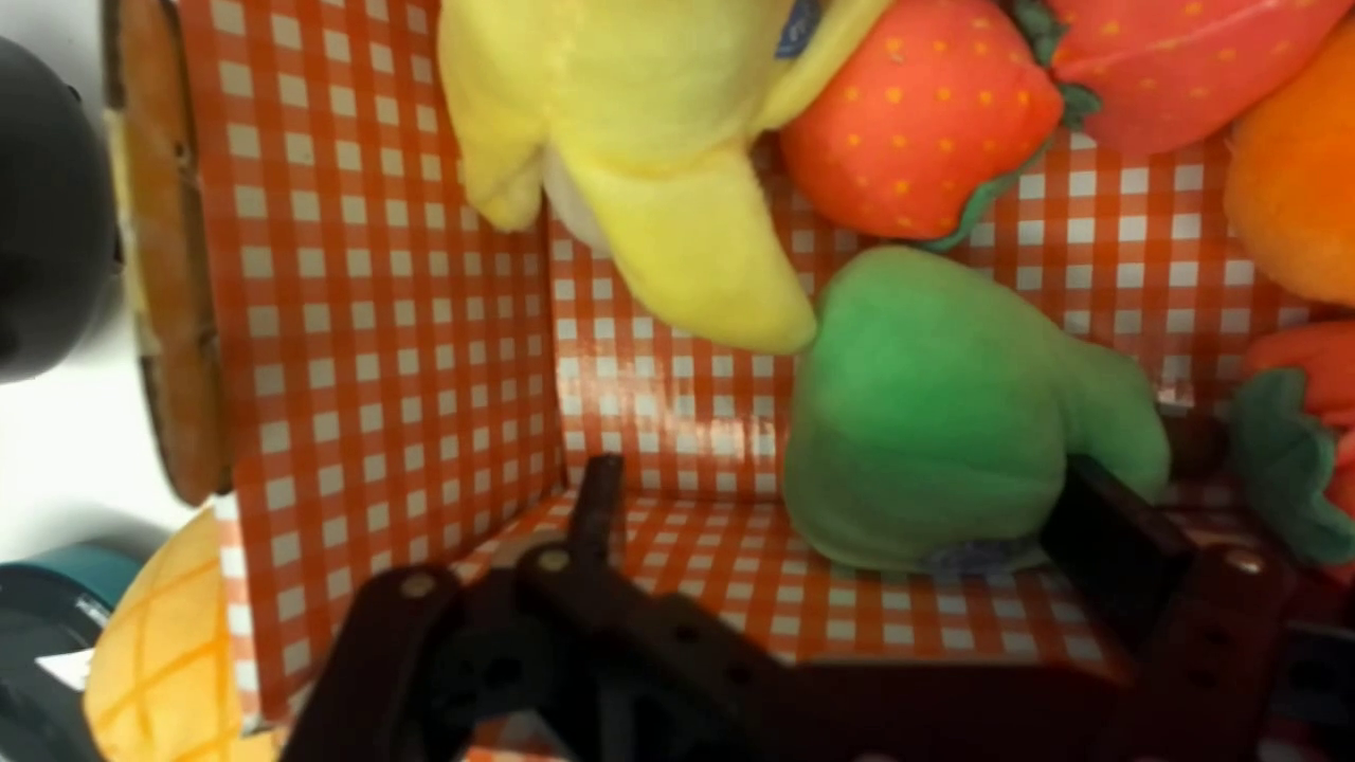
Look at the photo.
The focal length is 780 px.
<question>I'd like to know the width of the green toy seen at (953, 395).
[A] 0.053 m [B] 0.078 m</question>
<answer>B</answer>
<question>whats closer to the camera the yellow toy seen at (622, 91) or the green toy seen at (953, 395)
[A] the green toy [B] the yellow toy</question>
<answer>B</answer>
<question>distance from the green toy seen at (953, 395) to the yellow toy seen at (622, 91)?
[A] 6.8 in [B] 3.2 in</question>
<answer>B</answer>
